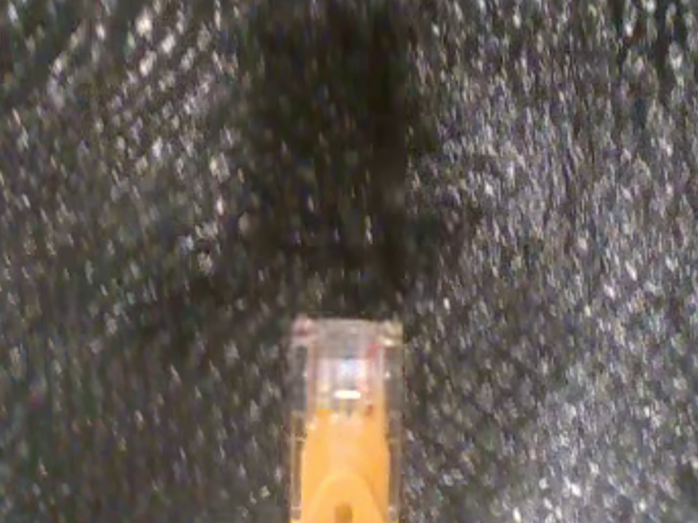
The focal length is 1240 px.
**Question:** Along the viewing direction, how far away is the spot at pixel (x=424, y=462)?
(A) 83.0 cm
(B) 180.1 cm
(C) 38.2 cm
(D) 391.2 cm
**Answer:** (C) 38.2 cm

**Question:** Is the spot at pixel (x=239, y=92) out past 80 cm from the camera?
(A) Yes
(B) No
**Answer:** (B) No

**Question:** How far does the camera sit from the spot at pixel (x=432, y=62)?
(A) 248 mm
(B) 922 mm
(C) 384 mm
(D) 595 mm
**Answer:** (C) 384 mm

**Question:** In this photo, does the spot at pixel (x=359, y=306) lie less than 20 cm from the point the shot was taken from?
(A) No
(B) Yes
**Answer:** (A) No

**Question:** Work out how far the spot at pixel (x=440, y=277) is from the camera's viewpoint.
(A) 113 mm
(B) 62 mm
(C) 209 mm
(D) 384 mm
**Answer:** (D) 384 mm

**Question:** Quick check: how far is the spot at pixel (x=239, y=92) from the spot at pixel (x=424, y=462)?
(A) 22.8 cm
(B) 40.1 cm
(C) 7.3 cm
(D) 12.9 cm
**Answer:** (D) 12.9 cm

